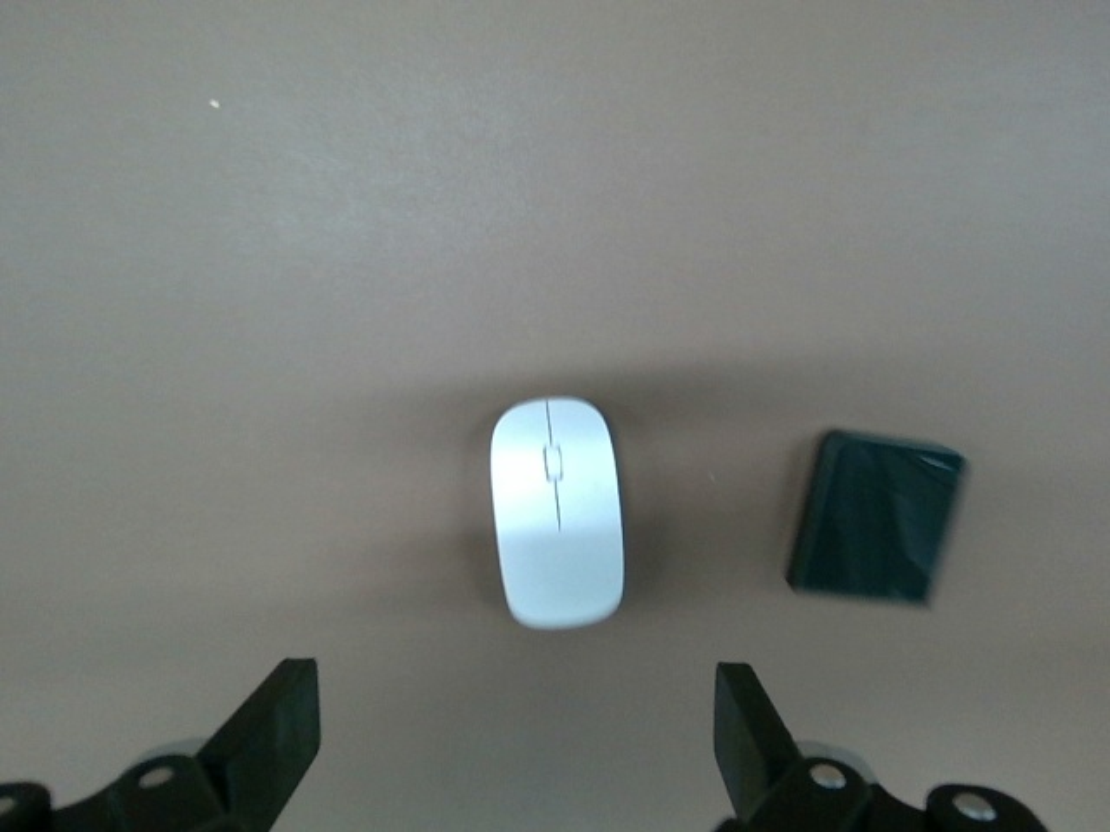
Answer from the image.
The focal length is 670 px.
Input: How wide does the hand have to open to take the phone at column 873, row 517? Tell me briefly.
Output: About 77 mm, judging by the image.
Input: What's the range from the camera to the mouse at column 557, row 510? Tell me briefly.
Output: Roughly 311 mm from the viewpoint.
